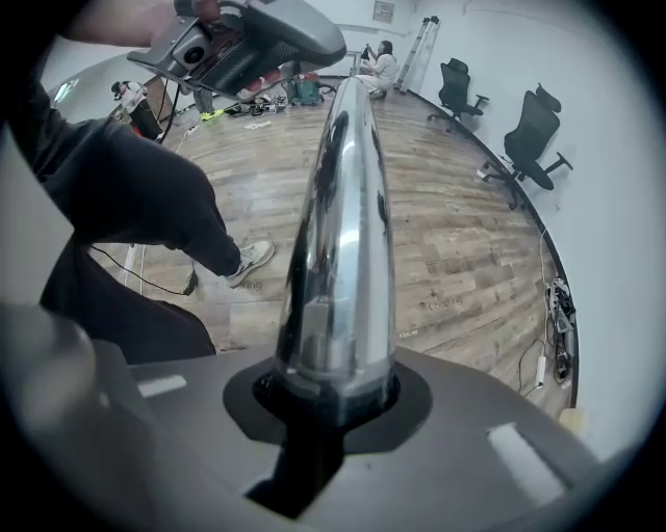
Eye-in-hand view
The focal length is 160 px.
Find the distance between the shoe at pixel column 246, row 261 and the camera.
The camera is 24.9in from the shoe at pixel column 246, row 261.
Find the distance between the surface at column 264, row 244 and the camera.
The camera is 26.4in from the surface at column 264, row 244.
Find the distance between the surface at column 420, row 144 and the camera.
The camera is 47.7in from the surface at column 420, row 144.
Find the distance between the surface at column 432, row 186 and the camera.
The camera is 37.7in from the surface at column 432, row 186.
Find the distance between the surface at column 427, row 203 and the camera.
The camera is 34.8in from the surface at column 427, row 203.
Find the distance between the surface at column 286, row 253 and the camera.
The camera is 28.4in from the surface at column 286, row 253.
